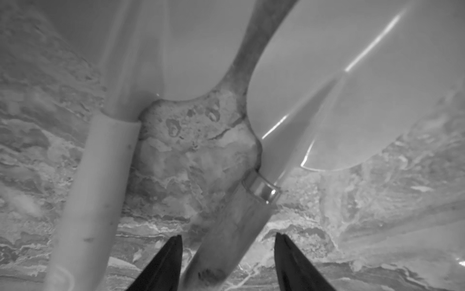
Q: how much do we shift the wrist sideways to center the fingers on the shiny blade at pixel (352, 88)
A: Right: 51 mm.
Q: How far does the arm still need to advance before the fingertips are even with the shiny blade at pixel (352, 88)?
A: 9 mm.
